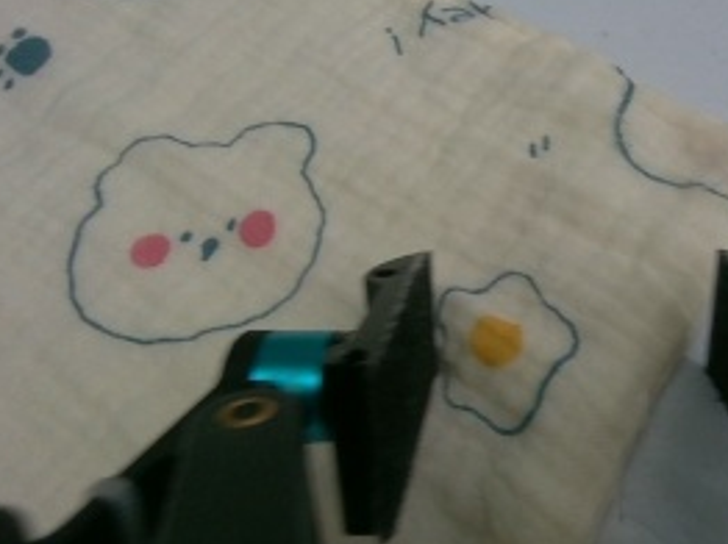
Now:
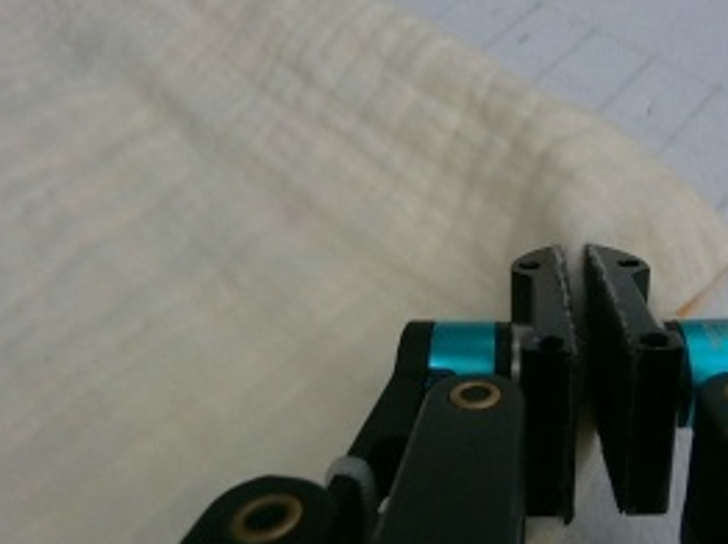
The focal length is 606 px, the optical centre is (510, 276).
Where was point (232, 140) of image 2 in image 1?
out of view
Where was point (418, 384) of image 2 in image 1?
on the gripper
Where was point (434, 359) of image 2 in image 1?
on the gripper
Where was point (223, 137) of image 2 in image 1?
out of view
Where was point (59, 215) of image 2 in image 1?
out of view
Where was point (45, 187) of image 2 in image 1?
out of view
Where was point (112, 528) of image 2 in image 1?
out of view
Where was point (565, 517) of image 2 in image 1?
on the gripper
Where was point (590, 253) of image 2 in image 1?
on the gripper
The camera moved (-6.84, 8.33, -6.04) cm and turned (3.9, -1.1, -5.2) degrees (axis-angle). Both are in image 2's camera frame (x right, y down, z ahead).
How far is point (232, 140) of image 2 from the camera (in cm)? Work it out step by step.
In image 1: out of view, so can't triangulate
Depth by eye ≈ 13.6 cm
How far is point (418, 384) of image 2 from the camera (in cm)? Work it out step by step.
In image 1: it moves with the camera, so can't triangulate
Depth by eye ≈ 7.6 cm
